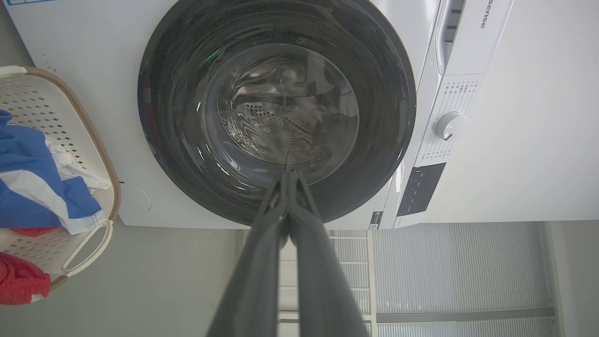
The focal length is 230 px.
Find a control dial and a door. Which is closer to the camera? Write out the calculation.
Control dial: pixel (449, 125), depth ≈ 44.2 cm
Door: pixel (168, 94), depth ≈ 38.6 cm
Comparison: 38.6 < 44.2
Answer: door
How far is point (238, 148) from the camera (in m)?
0.529
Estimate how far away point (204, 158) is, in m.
0.467
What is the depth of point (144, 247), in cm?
73.5
